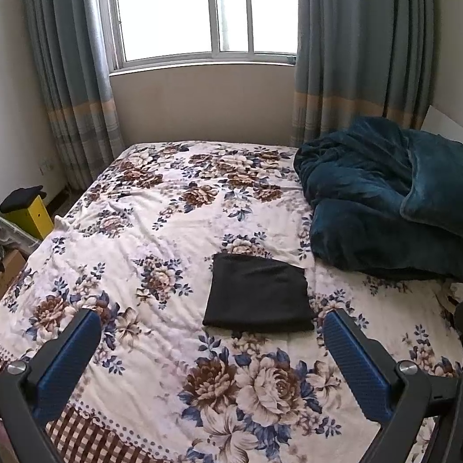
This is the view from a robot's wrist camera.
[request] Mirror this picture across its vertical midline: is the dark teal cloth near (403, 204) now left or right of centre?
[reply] left
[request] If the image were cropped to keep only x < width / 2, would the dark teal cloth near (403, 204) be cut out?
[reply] yes
